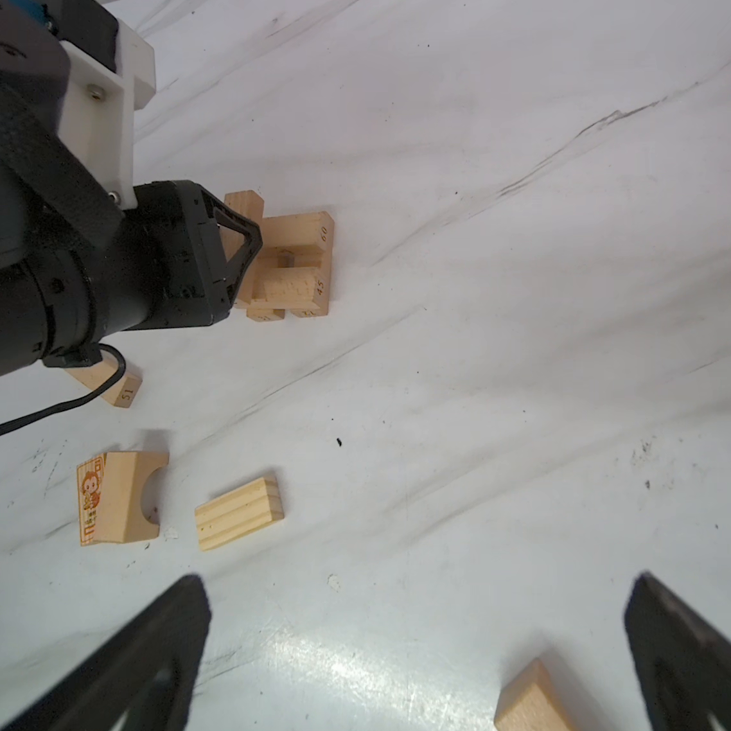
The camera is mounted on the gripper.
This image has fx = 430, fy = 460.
[request] How far left or right of the fingertips is the curved block @ (540, 718)? Answer in a sentence.
[reply] The sideways correction needed to align the end effector with the curved block @ (540, 718) is 6.1 cm right.
[request] How far left or right of the fingertips is the tower @ (293, 263)? Answer in a sentence.
[reply] The sideways correction needed to align the end effector with the tower @ (293, 263) is 8.9 cm left.
[request] From the fingertips, how far forward (along the gripper axis) is the curved block @ (540, 718)? Answer in a sentence.
[reply] The along-axis distance from the fingertips to the curved block @ (540, 718) works out to 4.7 cm.
